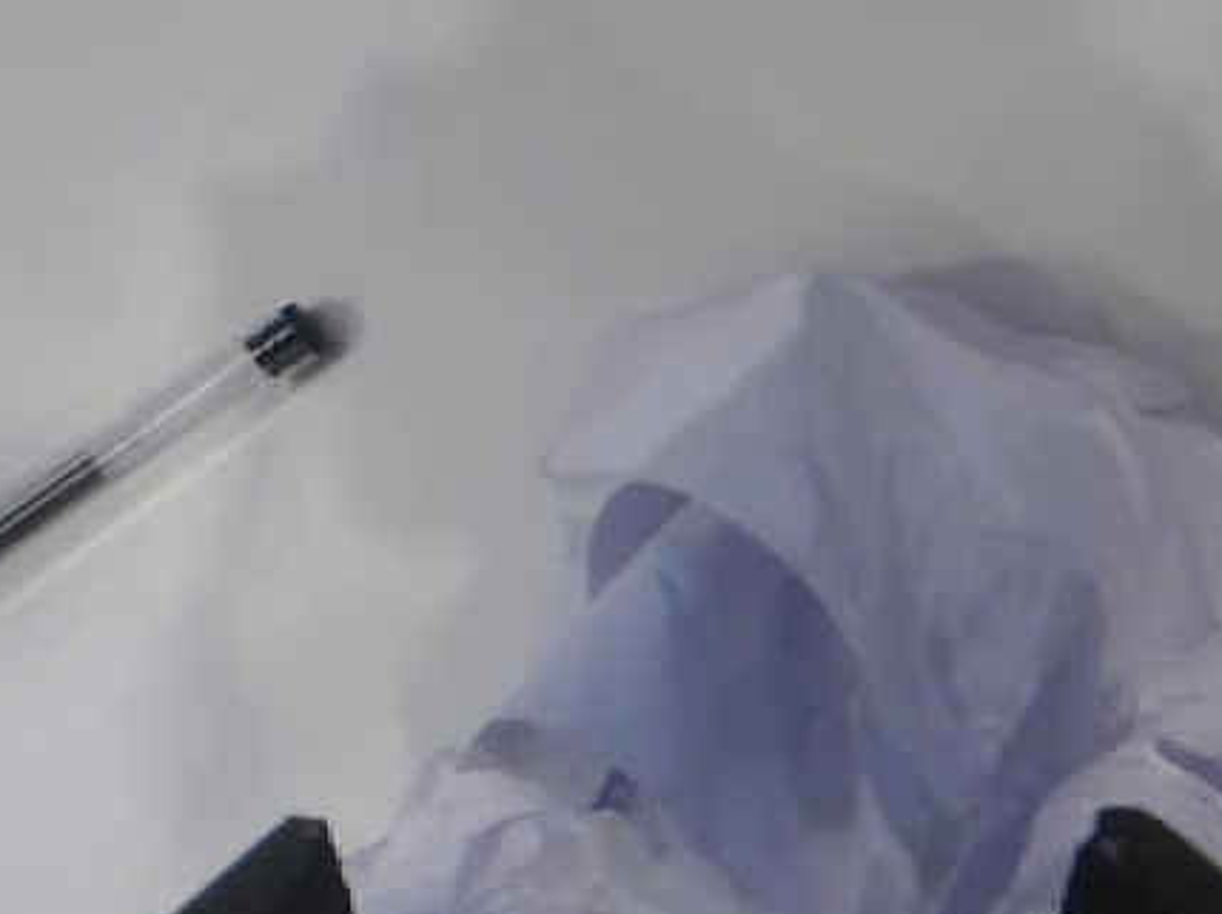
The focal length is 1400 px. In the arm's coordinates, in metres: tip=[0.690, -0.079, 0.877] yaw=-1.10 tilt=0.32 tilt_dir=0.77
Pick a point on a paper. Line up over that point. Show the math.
Paper: pixel (907, 790)
Spot straight below the gripper: (698, 851)
Gap right in the picture: about 0.019 m
Gap up in the picture: about 0.003 m
Picture right, in the arm's axes = (cos(yaw), sin(yaw)) = (cos(-1.10), sin(-1.10)) = (0.454, -0.891)
Picture up, in the arm's axes = (-sin(yaw), cos(yaw)) = (0.891, 0.454)
Move = gap right * picture right + gap up * picture up = 0.019 * (0.454, -0.891) + 0.003 * (0.891, 0.454) = (0.011, -0.016) m
Target = tip + move = (0.690, -0.079) + (0.011, -0.016) = (0.701, -0.095) m
Distance to move = sqrt(0.011^2 + (-0.016)^2) = 0.019 m
Already lined up (within 0.02 m)? 0.019 < 0.02, so yes
